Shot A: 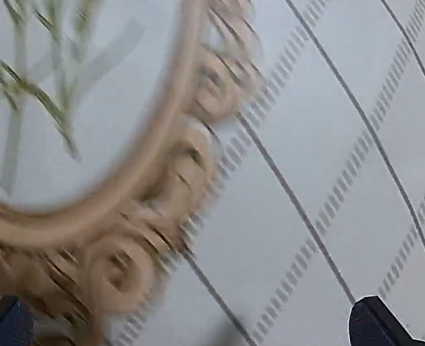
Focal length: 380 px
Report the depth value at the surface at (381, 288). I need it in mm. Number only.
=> 203
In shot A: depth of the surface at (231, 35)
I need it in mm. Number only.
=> 184
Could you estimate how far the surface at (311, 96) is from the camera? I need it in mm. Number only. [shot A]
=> 192
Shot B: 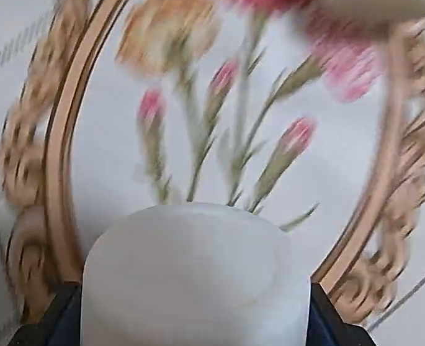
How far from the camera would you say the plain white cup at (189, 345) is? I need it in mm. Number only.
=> 78
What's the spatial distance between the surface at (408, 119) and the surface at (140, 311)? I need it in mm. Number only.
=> 163
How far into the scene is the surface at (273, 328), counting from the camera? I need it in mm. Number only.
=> 84
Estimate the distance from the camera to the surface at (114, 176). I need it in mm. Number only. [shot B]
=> 174
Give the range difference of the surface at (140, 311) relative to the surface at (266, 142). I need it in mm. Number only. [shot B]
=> -93
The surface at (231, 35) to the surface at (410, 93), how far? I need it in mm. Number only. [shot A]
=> 113
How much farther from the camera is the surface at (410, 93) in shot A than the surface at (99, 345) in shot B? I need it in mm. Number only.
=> 121
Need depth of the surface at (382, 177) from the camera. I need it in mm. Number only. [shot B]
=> 177
